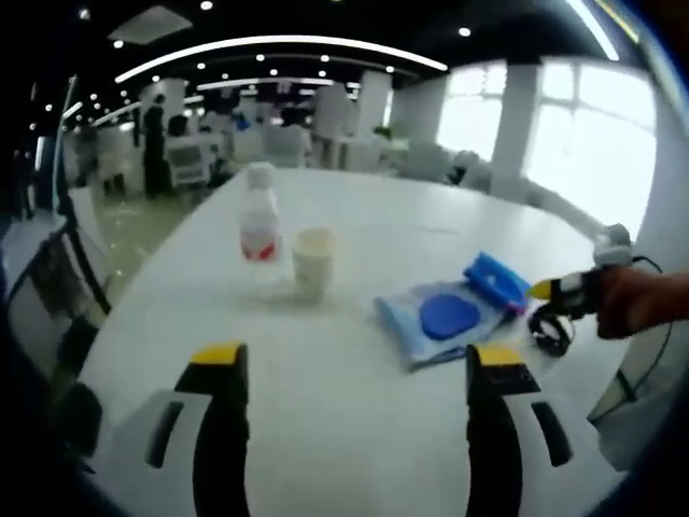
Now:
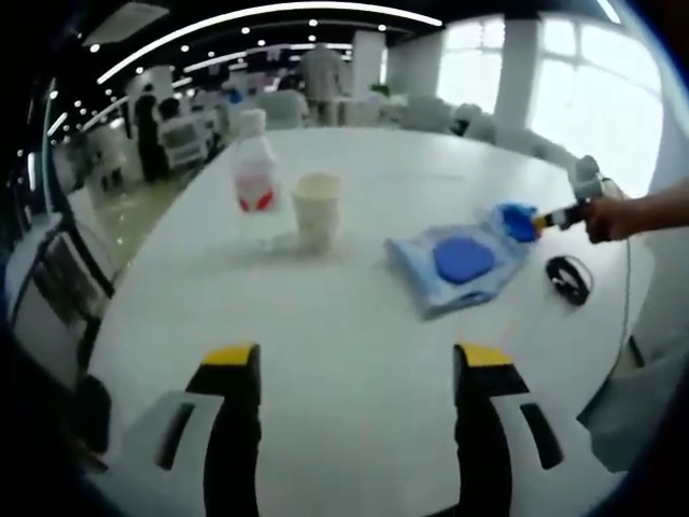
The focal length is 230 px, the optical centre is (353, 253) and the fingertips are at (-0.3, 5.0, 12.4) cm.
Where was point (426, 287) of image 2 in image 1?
[411, 343]
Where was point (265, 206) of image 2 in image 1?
[266, 257]
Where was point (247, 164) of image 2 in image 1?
[253, 215]
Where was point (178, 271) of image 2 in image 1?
[178, 302]
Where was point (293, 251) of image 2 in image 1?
[288, 299]
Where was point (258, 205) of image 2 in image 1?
[260, 255]
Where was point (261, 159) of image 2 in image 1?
[266, 213]
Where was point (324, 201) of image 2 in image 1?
[320, 258]
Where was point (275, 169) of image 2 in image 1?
[278, 224]
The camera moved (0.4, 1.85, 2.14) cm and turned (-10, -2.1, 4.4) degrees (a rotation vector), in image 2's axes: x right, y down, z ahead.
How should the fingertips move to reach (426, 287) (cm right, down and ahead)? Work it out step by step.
Same point in image 1: (411, 343)
Lens distortion: small
Corrected for the turn = (411, 343) rotated by (10, 2.1, -4.4) degrees = (422, 295)
Shift in y = 295 - 287 = 8 px, too small to triangulate
Depth ≈ 23.8 cm
Right of the camera ≈ 7.9 cm
Down from the camera ≈ 3.7 cm
From the fingertips = (right, down, depth) - fingertips = (7.9, 3.7, 23.8) - (-0.3, 5.0, 12.4) = (8.2, -1.3, 11.4) cm
Would closing now pinch that exact spot? no
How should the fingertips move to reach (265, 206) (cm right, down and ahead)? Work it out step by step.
Same point in image 1: (266, 257)
Lens distortion: too large to triangulate
Depth ≈ 24.1 cm
Right of the camera ≈ -9.9 cm
Down from the camera ≈ -5.3 cm
From the fingertips = (right, down, depth) - fingertips = (-9.9, -5.3, 24.1) - (-0.3, 5.0, 12.4) = (-9.6, -10.3, 11.7) cm
Would closing now pinch that exact spot? no
